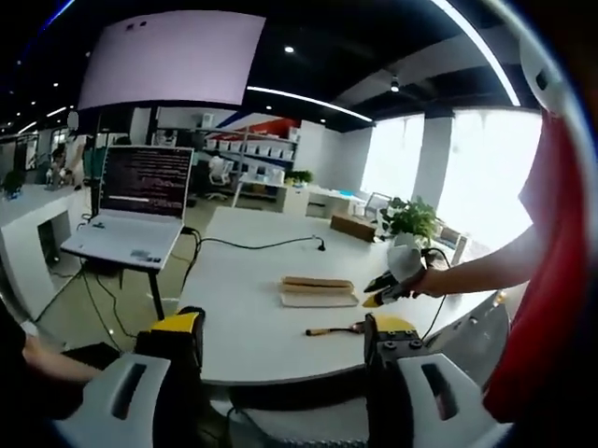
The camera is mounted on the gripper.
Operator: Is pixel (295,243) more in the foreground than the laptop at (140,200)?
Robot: No.
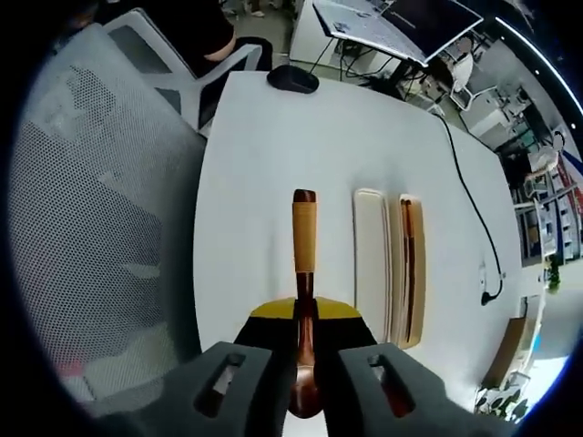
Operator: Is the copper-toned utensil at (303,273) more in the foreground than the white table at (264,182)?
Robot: Yes.
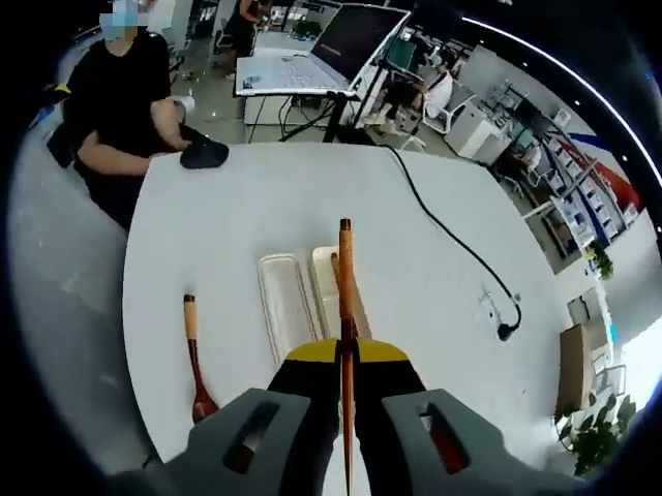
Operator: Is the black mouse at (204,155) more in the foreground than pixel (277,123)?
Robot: Yes.
